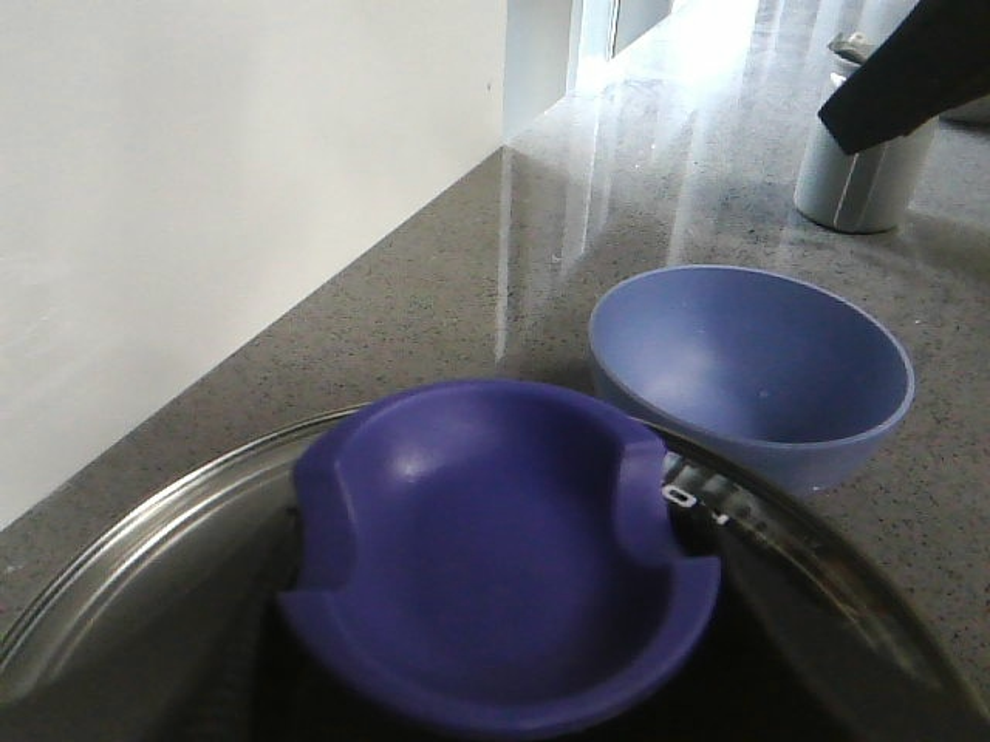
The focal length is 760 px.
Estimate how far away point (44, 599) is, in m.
0.148
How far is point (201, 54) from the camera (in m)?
0.378
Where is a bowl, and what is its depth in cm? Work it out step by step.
Position in the image: (500, 586)
Opposite edges: (304, 538), (717, 584)
Apparent size = √((717 − 304)² + (584 − 538)²) = 416 px
Physical size ≈ 5.1 cm
Distance from the camera = focal length × physical size ÷ apparent size = 760 × 5.1 ÷ 416 = 9.3 cm
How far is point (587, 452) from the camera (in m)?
0.110
